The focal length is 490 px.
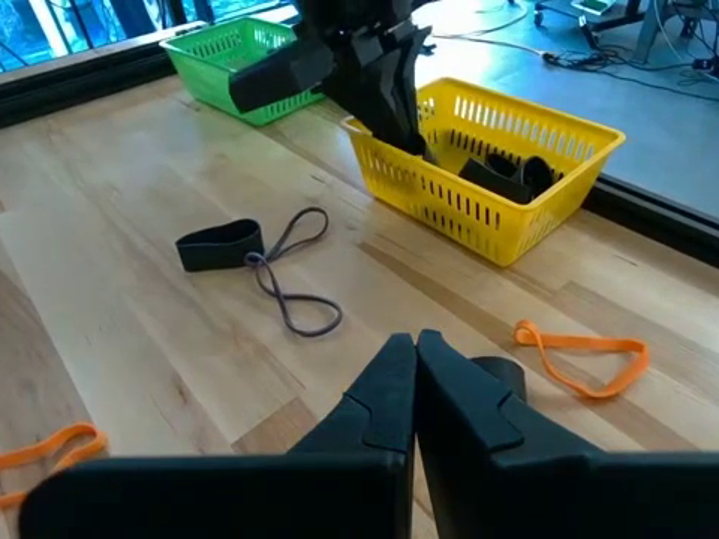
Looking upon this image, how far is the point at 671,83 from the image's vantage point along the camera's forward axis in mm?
2389

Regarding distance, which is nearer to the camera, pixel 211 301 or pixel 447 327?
pixel 447 327

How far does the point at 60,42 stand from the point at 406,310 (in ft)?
10.62

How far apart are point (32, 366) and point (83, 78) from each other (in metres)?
0.41

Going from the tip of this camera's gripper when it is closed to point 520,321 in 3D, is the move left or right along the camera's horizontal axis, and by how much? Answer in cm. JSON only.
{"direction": "right", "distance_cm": 7.6}

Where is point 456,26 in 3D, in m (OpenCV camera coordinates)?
(0.647, -1.626, 3.223)

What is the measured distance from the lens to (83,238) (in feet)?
1.15

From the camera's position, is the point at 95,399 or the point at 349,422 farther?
the point at 95,399

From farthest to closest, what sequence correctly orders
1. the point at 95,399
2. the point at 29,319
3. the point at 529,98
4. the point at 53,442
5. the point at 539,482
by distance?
the point at 529,98 > the point at 29,319 > the point at 95,399 > the point at 53,442 > the point at 539,482

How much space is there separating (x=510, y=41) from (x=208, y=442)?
326.5cm

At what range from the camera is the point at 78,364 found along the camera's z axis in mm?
266

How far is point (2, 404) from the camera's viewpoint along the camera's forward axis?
0.25m

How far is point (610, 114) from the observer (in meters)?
2.18

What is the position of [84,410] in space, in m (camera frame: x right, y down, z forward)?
(-0.136, 0.070, 0.244)

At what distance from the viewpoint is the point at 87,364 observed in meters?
0.27

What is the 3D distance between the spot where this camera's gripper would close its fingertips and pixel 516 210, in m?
0.17

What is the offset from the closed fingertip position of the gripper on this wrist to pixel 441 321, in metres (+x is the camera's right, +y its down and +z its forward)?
(0.033, 0.010, 0.163)

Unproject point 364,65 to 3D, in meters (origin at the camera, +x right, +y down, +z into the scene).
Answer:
(0.003, -0.117, 0.277)

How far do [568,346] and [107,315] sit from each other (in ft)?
0.86

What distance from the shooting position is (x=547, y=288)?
285 millimetres

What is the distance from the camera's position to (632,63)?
2600mm

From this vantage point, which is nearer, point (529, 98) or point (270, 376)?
point (270, 376)

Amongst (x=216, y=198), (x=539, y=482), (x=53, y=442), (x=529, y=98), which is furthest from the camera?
(x=529, y=98)

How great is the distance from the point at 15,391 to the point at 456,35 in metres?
3.35

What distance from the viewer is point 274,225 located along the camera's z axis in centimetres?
34.9

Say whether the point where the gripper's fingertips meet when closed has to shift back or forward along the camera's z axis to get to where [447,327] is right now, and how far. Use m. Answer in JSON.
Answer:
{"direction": "forward", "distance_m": 0.159}

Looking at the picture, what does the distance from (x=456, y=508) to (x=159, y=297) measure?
10.55 inches
